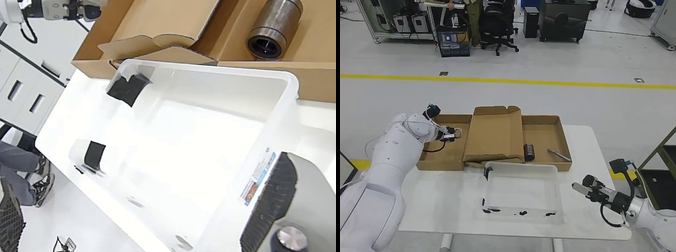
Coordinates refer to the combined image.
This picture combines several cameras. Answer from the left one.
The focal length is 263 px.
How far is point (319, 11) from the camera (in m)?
0.351
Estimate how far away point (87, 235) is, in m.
1.706
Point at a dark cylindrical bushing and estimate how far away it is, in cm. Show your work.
Location: (274, 27)
Endpoints: (257, 18), (293, 36)
Apparent size = √((293 - 257)² + (36 - 18)²) = 40 px
Real size ≈ 5.5 cm
Depth = focal length × real size / apparent size = 263 × 5.5 / 40 = 36.2 cm
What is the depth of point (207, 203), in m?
0.354
